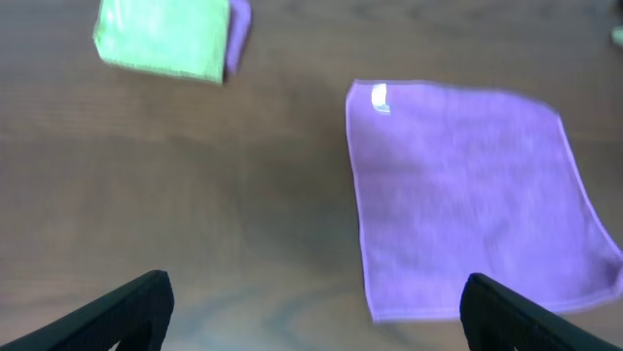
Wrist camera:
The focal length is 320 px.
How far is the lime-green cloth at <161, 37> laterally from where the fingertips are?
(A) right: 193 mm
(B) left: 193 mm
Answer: B
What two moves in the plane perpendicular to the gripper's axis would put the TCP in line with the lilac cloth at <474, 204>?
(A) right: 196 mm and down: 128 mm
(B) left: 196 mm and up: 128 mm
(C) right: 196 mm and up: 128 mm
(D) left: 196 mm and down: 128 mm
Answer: A
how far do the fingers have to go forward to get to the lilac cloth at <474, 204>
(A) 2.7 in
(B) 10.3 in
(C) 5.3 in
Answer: B
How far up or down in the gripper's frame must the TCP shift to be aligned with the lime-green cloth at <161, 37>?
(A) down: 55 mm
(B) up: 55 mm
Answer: B
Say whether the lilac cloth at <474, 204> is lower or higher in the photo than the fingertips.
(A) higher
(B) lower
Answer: A
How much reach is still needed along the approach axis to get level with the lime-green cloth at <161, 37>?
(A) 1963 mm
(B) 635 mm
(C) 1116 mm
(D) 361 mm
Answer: D
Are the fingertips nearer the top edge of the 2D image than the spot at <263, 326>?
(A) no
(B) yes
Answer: B
